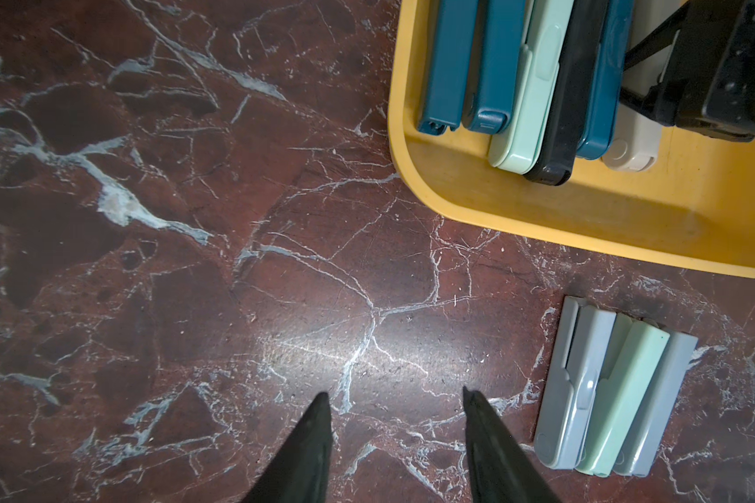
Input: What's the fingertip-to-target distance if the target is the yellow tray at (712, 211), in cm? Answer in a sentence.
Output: From the fingertips, the distance to the yellow tray at (712, 211) comes to 37.3 centimeters.
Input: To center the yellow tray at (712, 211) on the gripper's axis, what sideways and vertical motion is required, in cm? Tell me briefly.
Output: It's 30.9 centimeters right and 2.6 centimeters down.
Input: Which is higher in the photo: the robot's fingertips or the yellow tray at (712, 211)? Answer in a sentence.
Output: In the photo, the yellow tray at (712, 211) appears higher than the robot's fingertips.
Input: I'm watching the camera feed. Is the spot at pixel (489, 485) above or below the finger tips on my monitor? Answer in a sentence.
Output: In the photo, the spot at pixel (489, 485) is below the finger tips.
